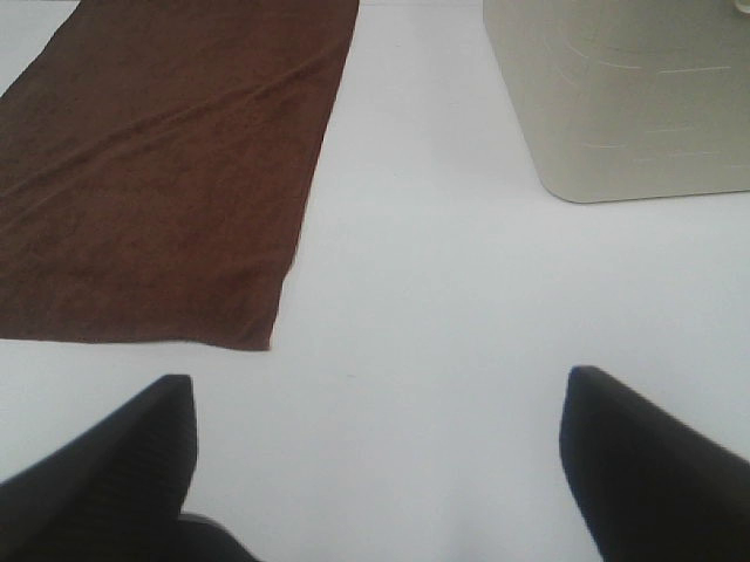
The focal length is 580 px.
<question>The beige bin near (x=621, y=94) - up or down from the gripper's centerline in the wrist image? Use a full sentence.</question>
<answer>To be aimed dead at the beige bin near (x=621, y=94), I should move in my camera view up.</answer>
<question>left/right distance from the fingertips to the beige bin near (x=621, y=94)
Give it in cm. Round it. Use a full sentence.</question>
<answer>The sideways correction needed to align the end effector with the beige bin near (x=621, y=94) is 16 centimetres right.</answer>
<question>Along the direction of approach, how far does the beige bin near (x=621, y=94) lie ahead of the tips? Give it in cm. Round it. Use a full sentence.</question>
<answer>Looking down the gripper's axis, the fingertips are behind the beige bin near (x=621, y=94) by 28 centimetres.</answer>
